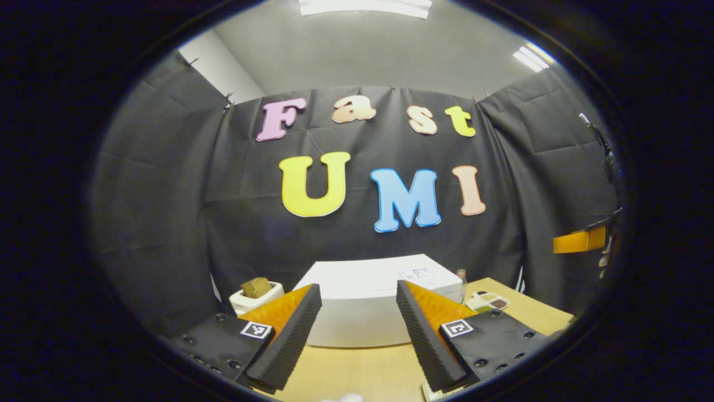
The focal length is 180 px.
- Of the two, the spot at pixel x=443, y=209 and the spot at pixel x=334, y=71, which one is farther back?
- Farther: the spot at pixel x=334, y=71
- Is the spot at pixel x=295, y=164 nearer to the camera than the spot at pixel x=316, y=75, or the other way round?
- The spot at pixel x=295, y=164 is nearer.
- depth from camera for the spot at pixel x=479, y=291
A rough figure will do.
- The camera is 61 cm from the spot at pixel x=479, y=291.
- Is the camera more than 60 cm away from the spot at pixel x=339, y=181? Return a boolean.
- True
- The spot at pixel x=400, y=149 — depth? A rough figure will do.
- That's 91 cm.
